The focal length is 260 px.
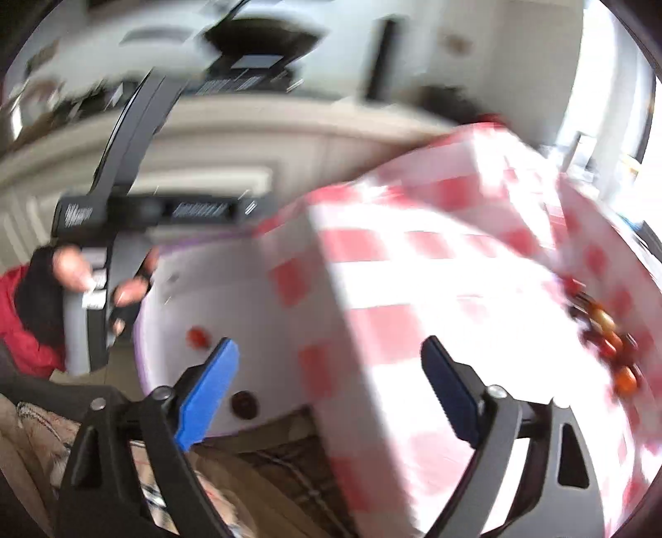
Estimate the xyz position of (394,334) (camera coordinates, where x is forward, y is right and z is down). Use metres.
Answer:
(0.228, 0.060, 0.058)

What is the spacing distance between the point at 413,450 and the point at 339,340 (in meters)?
0.124

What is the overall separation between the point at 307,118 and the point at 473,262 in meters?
0.329

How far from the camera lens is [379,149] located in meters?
0.406

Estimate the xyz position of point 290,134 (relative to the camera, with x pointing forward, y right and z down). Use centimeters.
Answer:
(35.1, -6.3, -21.1)

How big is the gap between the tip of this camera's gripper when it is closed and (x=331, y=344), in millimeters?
122

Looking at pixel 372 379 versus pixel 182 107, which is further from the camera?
pixel 182 107

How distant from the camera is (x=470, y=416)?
6.4 cm

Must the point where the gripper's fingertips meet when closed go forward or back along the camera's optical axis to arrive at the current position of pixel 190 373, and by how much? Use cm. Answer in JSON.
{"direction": "back", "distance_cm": 4.9}

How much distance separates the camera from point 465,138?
0.355 meters

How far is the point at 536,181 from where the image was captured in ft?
1.226

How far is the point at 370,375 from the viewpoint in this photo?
0.642ft

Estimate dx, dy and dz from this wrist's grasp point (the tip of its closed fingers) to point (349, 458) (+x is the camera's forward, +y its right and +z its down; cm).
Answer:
(5.0, 1.5, 12.7)

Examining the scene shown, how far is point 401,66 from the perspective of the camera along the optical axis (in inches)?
16.43

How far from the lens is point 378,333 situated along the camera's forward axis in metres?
0.226

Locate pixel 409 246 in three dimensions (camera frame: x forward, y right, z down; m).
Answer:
(0.334, 0.107, -0.034)

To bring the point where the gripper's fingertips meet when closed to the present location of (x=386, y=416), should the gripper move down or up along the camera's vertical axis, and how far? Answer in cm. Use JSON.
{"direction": "down", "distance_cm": 7.6}

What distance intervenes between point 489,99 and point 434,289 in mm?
1067

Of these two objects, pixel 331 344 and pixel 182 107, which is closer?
pixel 331 344

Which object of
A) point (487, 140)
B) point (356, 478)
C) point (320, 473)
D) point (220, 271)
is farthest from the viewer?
point (220, 271)

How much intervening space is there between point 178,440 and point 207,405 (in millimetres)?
24

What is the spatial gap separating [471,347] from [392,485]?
0.518 ft

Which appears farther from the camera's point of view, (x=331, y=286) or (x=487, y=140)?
(x=487, y=140)

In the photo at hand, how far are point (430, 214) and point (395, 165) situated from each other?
10.4 centimetres

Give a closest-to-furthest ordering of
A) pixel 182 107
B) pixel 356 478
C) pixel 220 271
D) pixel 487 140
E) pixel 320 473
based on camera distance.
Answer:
pixel 356 478 → pixel 320 473 → pixel 182 107 → pixel 487 140 → pixel 220 271

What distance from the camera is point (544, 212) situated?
1.227 ft

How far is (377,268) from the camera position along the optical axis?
0.946ft
